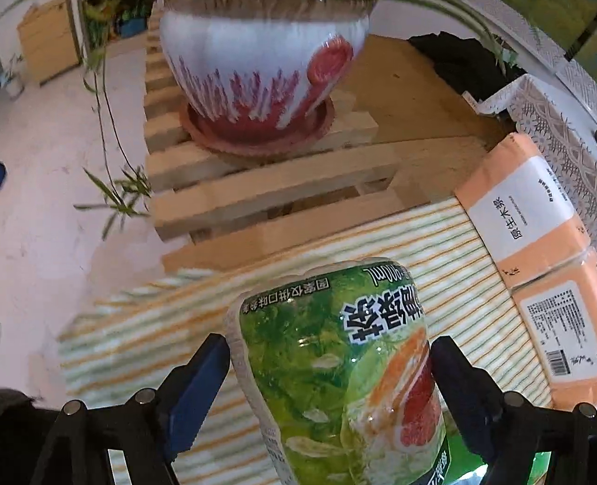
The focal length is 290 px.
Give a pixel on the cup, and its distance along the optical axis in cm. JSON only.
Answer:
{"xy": [340, 383], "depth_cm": 7.7}

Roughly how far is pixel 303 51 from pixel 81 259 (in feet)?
3.393

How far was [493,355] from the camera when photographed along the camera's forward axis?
178 mm

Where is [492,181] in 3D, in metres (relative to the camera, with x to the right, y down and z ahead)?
(0.158, -0.054, 0.196)

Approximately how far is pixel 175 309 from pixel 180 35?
0.168 meters

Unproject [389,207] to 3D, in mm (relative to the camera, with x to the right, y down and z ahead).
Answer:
(82, -33, 250)

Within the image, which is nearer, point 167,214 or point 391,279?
point 391,279

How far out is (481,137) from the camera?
2.714 feet

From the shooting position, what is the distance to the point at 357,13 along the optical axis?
0.445 ft

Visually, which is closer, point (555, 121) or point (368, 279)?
point (368, 279)

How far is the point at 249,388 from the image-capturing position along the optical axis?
0.090m

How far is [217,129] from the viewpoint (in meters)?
0.221

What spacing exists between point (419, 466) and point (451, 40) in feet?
4.942

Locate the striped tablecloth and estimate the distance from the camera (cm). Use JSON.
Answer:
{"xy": [140, 355], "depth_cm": 14.6}

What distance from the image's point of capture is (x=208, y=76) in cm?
15.4

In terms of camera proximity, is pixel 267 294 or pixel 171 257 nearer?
pixel 267 294

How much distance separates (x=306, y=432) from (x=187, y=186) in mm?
222

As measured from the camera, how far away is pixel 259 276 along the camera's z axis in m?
0.180

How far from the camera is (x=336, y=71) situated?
169mm
